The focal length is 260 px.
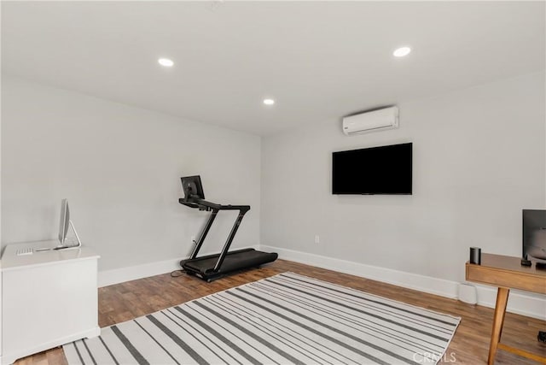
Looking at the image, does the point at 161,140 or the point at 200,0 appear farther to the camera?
the point at 161,140

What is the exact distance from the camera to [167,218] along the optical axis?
3957mm

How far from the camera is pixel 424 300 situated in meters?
2.92

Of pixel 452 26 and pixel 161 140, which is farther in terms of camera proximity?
pixel 161 140

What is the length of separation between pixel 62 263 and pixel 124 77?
74.0 inches

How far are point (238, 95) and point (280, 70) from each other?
823 mm

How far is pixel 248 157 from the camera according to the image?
5.18m

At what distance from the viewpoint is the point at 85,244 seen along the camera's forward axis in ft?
10.5

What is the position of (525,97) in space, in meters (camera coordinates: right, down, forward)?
(2.57, -0.87, 2.66)

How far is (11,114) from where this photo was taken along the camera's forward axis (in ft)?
9.12

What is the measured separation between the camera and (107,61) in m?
2.43

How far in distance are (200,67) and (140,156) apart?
5.99ft

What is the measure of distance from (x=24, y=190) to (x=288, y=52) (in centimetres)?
314

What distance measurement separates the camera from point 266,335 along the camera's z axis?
7.13 ft

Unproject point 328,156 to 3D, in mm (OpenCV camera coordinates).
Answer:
(903, -434, 4281)

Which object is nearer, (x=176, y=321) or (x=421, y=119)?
(x=176, y=321)

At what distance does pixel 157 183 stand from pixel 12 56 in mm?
1994

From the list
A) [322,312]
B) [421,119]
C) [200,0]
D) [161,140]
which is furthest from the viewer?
[161,140]

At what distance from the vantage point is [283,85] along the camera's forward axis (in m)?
2.92

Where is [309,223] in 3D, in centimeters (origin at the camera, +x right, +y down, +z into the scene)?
(63, 71, 450)

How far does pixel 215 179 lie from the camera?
4609 mm

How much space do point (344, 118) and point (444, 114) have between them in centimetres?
126

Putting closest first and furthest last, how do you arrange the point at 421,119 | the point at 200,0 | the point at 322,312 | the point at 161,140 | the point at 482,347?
the point at 200,0, the point at 482,347, the point at 322,312, the point at 421,119, the point at 161,140
